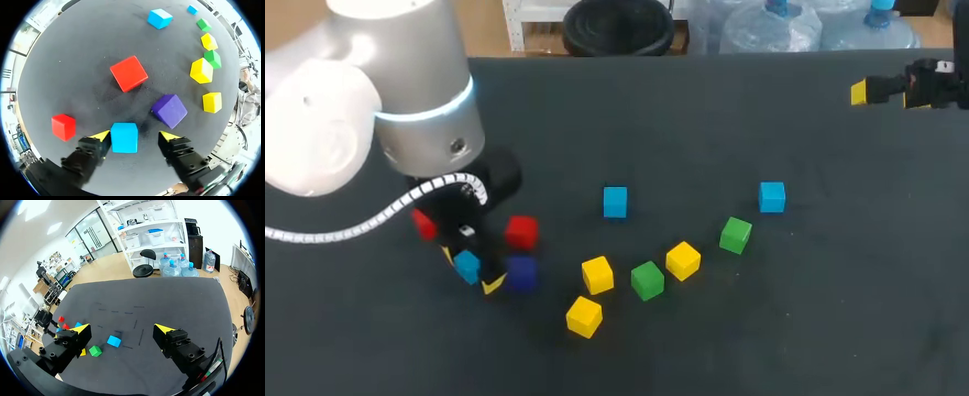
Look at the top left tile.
Q: Need depth of pixel (x=175, y=42) from the camera.
1: 24 centimeters
2: 49 centimeters
3: 12 centimeters
A: 3
Q: Is the purple cube at (x=169, y=110) farther from the camera than pixel (x=188, y=130)?
1: Yes
2: No
A: 2
Q: From where the camera is, is pixel (x=168, y=114) the more distant one compared to pixel (x=148, y=59)?
1: Yes
2: No
A: 2
Q: Pixel (x=164, y=30) is how far from the camera?
1: 6 centimeters
2: 11 centimeters
A: 2
Q: Does pixel (x=68, y=78) sit beyond the 7 centimeters mark from the camera?
1: Yes
2: No
A: 1
Q: depth of pixel (x=152, y=57)
1: 11 centimeters
2: 5 centimeters
3: 7 centimeters
4: 3 centimeters
A: 1
